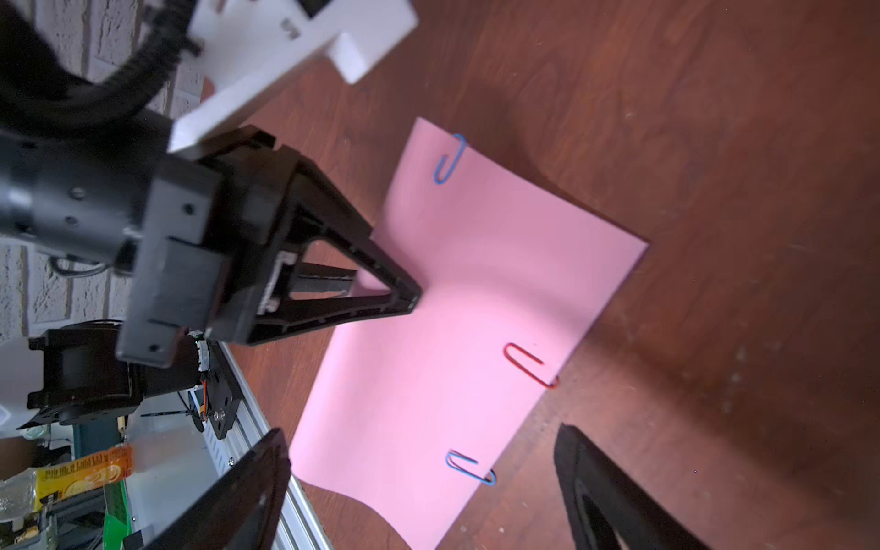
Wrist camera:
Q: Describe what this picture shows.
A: A black robot gripper reaches over a pink sheet of paper with colored paperclips on its edges, with another robot arm and some clutter at the left.
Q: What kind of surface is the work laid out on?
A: It is laid out on a reddish-brown wooden surface.
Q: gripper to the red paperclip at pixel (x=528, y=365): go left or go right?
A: Measured against the claw, the red paperclip at pixel (x=528, y=365) lies right.
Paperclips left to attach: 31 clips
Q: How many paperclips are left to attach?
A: 31 clips
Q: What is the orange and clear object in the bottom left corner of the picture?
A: A plastic bottle with an orange label
